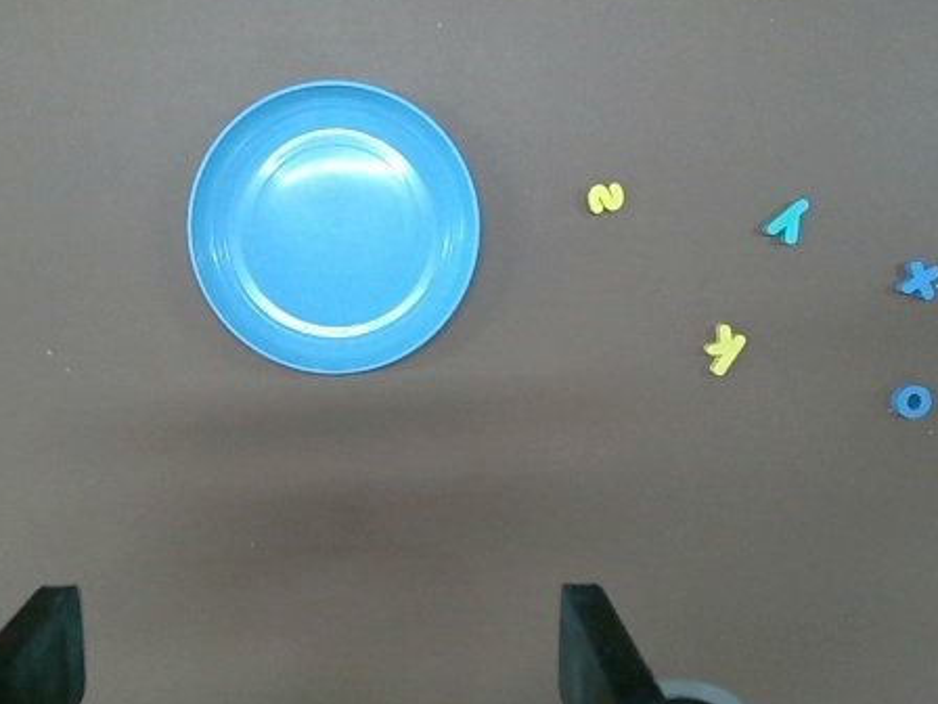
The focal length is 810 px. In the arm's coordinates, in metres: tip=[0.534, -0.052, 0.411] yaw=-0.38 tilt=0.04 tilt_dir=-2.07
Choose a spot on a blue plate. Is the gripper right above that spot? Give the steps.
Blue plate: pixel (333, 218)
Where the gripper would land: (363, 310)
Gap right in the picture: about -0.020 m
Gap up in the picture: about 0.064 m
Picture right, in the arm's axes = (cos(yaw), sin(yaw)) = (cos(-0.38), sin(-0.38)) = (0.929, -0.371)
Picture up, in the arm's axes = (-sin(yaw), cos(yaw)) = (0.371, 0.929)
Move = gap right * picture right + gap up * picture up = -0.020 * (0.929, -0.371) + 0.064 * (0.371, 0.929) = (0.005, 0.067) m
Target = tip + move = (0.534, -0.052) + (0.005, 0.067) = (0.539, 0.015) m
Distance to move = sqrt(0.005^2 + 0.067^2) = 0.067 m
Lined up (within 0.02 m)? 0.067 >= 0.02, so no
